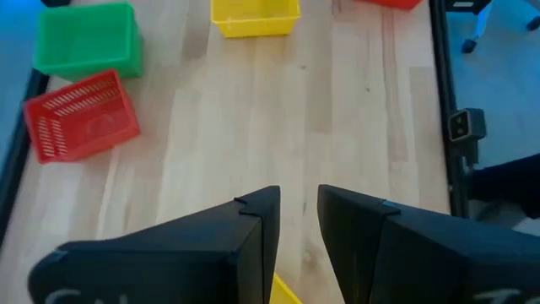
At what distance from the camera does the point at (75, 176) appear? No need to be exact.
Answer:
46 centimeters
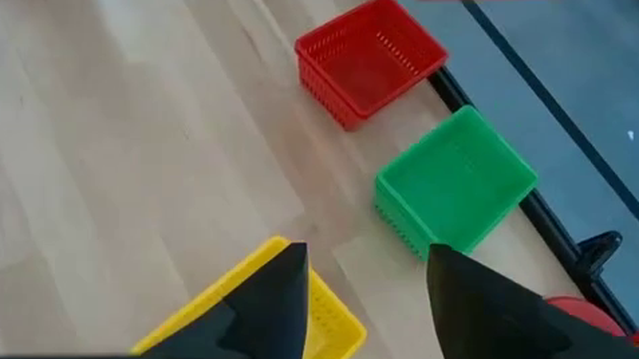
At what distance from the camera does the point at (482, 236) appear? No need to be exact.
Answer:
42 centimeters
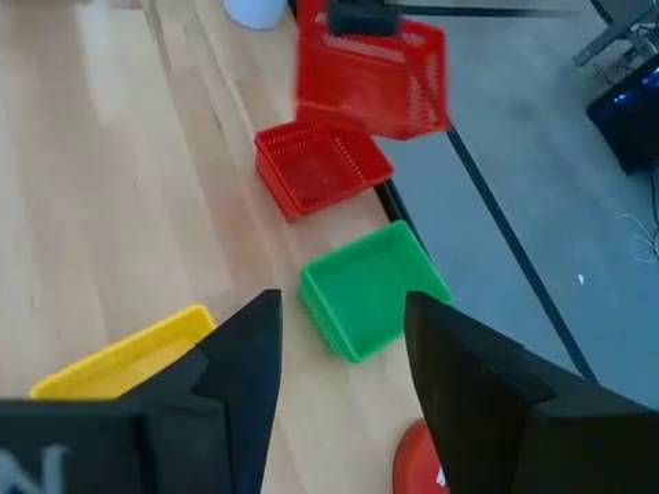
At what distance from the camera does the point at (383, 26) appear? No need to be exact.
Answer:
37 centimeters
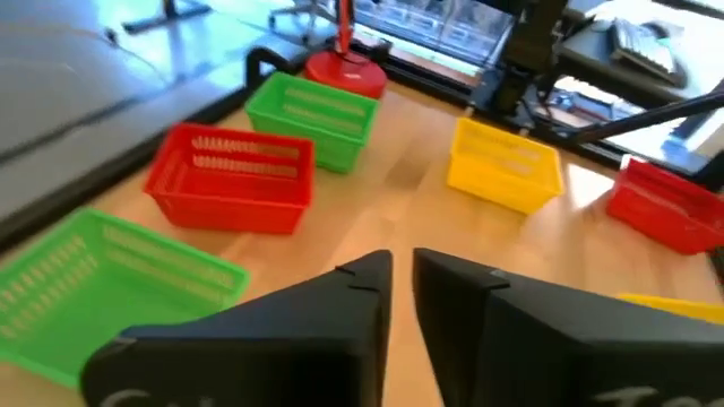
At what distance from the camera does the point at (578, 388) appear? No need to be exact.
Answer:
4 centimeters
